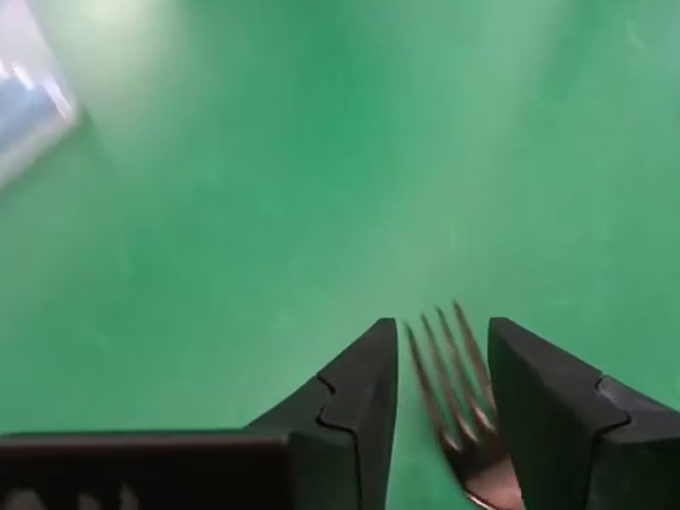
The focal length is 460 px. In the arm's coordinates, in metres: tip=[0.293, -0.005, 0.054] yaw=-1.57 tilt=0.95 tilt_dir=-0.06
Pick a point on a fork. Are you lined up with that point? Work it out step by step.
Fork: pixel (476, 455)
Spot straight below the gripper: (416, 413)
Error right in the image ≈ 0.020 m
Error up in the image ≈ -0.014 m
Image right, in the arm's axes = (cos(yaw), sin(yaw)) = (cos(-1.57), sin(-1.57)) = (0.001, -1.000)
Image up, in the arm's axes = (-sin(yaw), cos(yaw)) = (1.000, 0.001)
Move = error right * image right + error up * image up = 0.020 * (0.001, -1.000) + (-0.014) * (1.000, 0.001) = (-0.014, -0.020) m
New position = tip + move = (0.293, -0.005) + (-0.014, -0.020) = (0.279, -0.025) m
Distance to move = sqrt((-0.014)^2 + (-0.020)^2) = 0.024 m
Lined up (within 0.02 m)? 0.024 >= 0.02, so no
